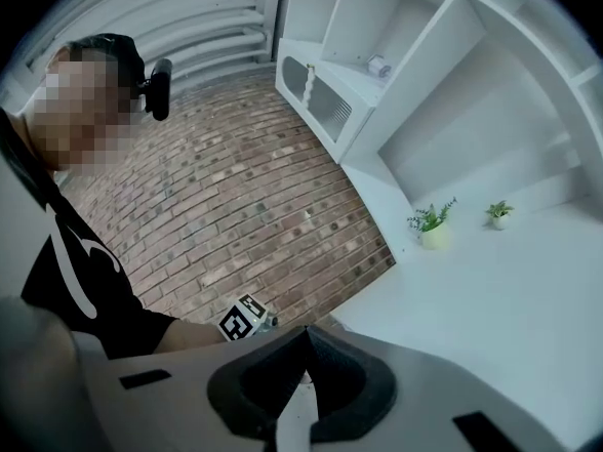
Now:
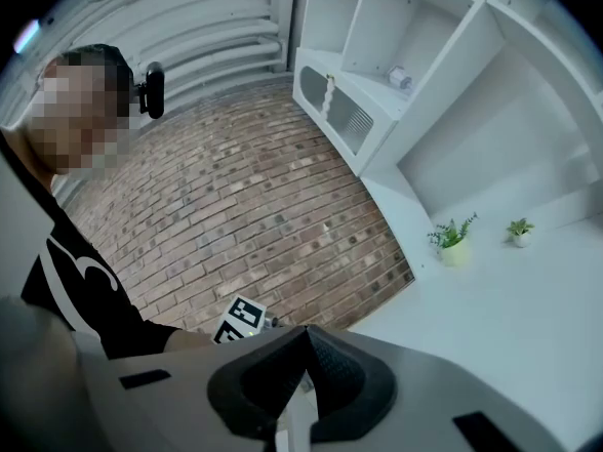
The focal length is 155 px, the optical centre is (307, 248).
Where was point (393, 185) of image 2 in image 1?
[373, 172]
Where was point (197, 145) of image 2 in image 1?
[179, 136]
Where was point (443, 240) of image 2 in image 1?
[423, 224]
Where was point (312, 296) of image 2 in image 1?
[295, 282]
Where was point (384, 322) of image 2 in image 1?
[366, 305]
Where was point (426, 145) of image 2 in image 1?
[406, 132]
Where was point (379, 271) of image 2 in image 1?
[361, 256]
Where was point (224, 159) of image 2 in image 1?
[205, 150]
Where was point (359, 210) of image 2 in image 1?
[340, 197]
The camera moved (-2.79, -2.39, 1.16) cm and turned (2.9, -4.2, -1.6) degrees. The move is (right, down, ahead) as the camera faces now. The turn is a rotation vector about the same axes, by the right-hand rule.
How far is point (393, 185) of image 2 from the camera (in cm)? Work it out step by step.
Match in image 1: (373, 172)
Lens distortion: too large to triangulate
Estimated depth ≈ 62.4 cm
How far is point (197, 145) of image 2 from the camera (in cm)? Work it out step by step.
Match in image 1: (179, 136)
Lens distortion: too large to triangulate
Estimated depth ≈ 68.3 cm
